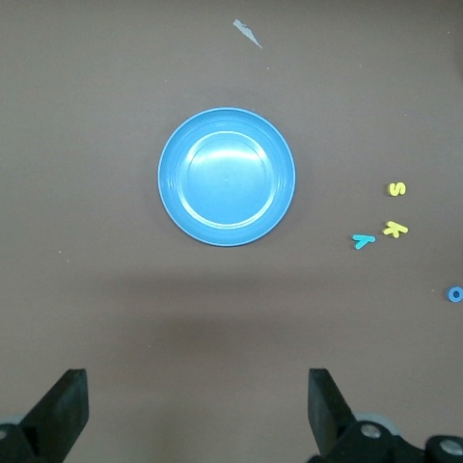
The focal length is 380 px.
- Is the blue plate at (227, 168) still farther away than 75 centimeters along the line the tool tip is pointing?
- no
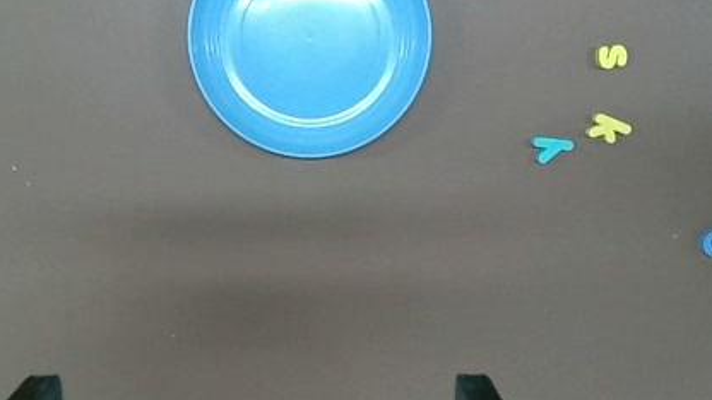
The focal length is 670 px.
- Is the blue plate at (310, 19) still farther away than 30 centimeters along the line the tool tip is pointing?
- yes
